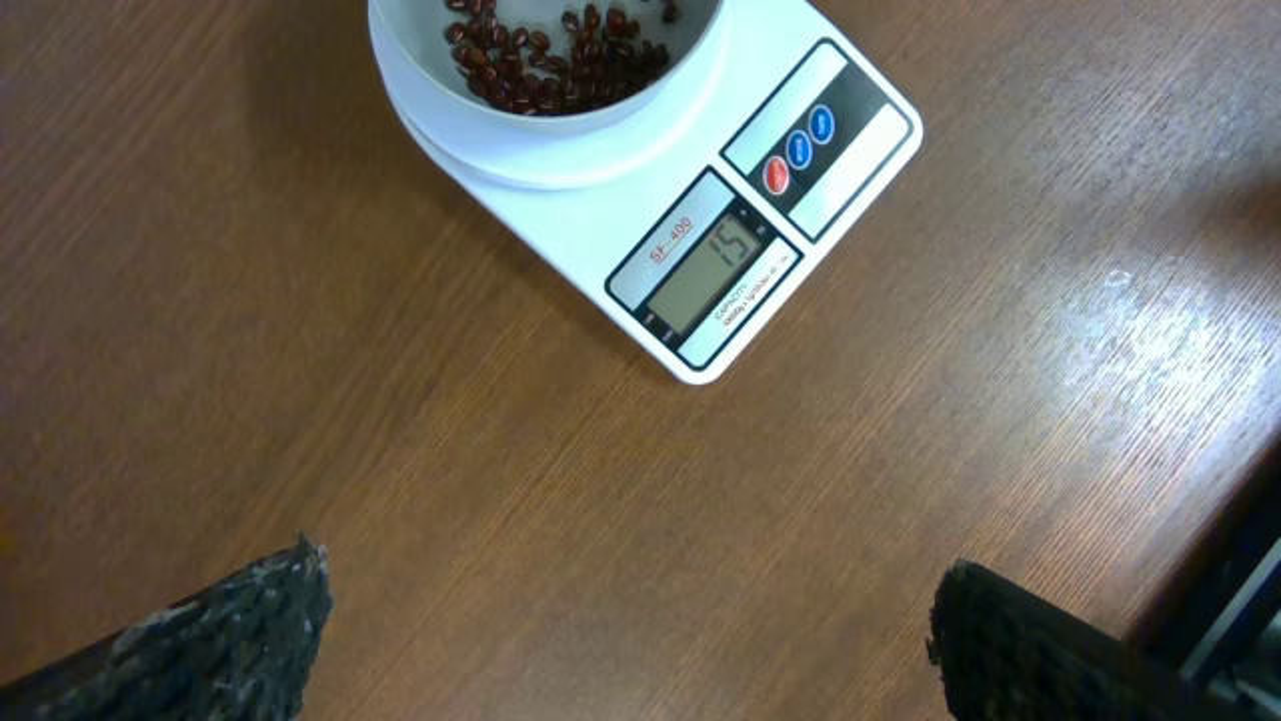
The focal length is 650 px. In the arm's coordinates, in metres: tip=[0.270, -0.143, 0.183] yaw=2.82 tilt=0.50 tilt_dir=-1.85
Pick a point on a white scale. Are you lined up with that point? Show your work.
White scale: pixel (717, 191)
Spot straight below the gripper: (649, 456)
Gap right in the picture: about 0.027 m
Gap up in the picture: about 0.112 m
Picture right, in the arm's axes = (cos(yaw), sin(yaw)) = (cos(2.82), sin(2.82)) = (-0.949, 0.316)
Picture up, in the arm's axes = (-sin(yaw), cos(yaw)) = (-0.316, -0.949)
Move = gap right * picture right + gap up * picture up = 0.027 * (-0.949, 0.316) + 0.112 * (-0.316, -0.949) = (-0.061, -0.098) m
Goal = tip + move = (0.270, -0.143) + (-0.061, -0.098) = (0.209, -0.241) m
Length of the move = sqrt((-0.061)^2 + (-0.098)^2) = 0.115 m
Lined up (within 0.02 m)? 0.115 >= 0.02, so no
